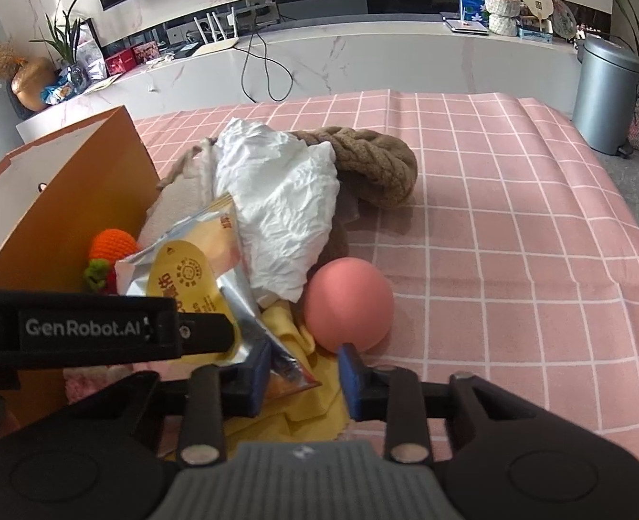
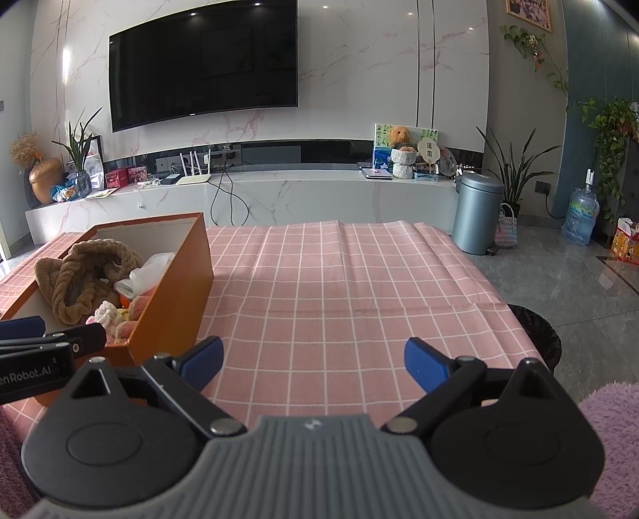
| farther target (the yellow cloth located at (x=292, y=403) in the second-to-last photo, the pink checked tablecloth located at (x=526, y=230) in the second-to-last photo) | the pink checked tablecloth |
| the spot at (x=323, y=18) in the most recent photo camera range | 124.9 cm |
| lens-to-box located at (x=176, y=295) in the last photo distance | 29.9 cm |
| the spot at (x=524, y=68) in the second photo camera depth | 128.9 cm |
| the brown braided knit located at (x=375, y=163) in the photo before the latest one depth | 23.5 cm |
